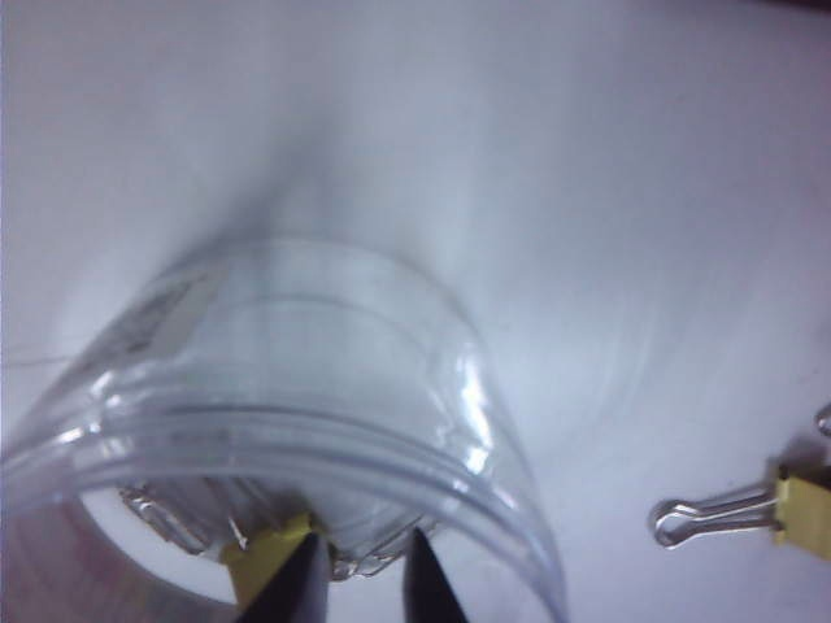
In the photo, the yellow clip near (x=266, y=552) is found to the left of the gripper.
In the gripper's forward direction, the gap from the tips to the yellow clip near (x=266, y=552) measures 0.037 meters.
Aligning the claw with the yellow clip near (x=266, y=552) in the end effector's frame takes 0.032 meters to the left and 0.047 meters down.
